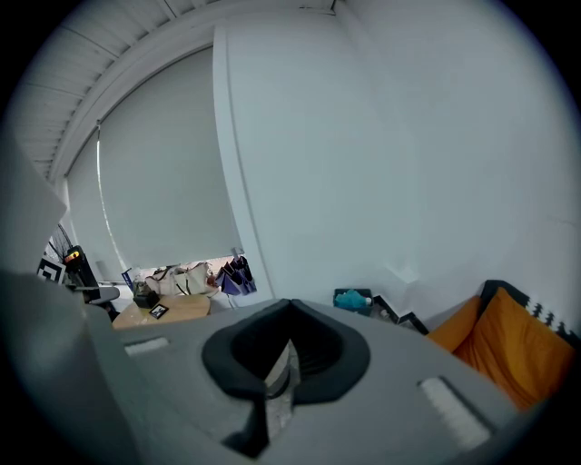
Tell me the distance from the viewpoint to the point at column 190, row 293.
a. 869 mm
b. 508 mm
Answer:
a
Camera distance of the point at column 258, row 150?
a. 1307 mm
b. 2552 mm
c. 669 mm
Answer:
c
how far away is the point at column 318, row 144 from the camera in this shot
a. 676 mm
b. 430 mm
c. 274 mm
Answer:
a
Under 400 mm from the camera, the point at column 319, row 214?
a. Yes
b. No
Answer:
b
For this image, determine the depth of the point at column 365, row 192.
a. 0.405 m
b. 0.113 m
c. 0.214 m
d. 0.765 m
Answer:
d
